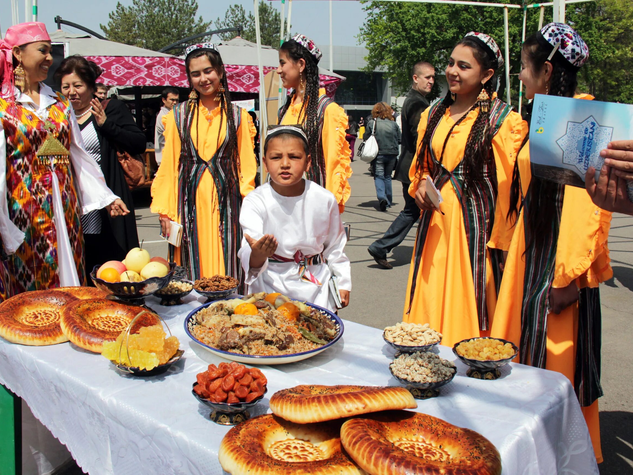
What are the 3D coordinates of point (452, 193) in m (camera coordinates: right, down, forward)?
(0.73, -0.24, 2.81)

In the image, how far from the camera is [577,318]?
238 centimetres

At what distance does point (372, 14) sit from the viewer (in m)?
34.6

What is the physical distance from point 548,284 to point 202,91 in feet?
7.92

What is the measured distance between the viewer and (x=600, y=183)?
1.53 meters

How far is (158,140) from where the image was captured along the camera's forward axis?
736 cm

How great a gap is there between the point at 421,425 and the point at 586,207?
141 centimetres

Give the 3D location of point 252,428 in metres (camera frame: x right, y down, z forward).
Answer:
(-0.16, 0.48, 1.30)

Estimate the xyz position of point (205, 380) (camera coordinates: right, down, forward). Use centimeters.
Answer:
(-31, 40, 146)

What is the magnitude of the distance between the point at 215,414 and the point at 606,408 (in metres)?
2.74

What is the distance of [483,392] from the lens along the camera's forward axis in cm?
157

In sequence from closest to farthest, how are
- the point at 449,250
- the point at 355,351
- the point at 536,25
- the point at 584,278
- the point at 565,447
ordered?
the point at 565,447
the point at 355,351
the point at 584,278
the point at 449,250
the point at 536,25

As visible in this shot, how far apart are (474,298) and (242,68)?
864 centimetres

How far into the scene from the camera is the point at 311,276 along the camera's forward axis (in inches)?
104

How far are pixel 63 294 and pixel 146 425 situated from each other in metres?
1.15

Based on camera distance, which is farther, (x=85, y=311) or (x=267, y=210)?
(x=267, y=210)

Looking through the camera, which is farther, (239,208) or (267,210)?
(239,208)

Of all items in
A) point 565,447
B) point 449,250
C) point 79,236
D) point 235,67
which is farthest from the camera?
point 235,67

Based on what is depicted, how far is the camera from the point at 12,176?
9.69 feet

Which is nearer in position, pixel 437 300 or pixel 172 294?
pixel 172 294

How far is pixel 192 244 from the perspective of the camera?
11.8ft

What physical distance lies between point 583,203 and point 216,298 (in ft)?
5.43

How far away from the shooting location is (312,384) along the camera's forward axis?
1.63m
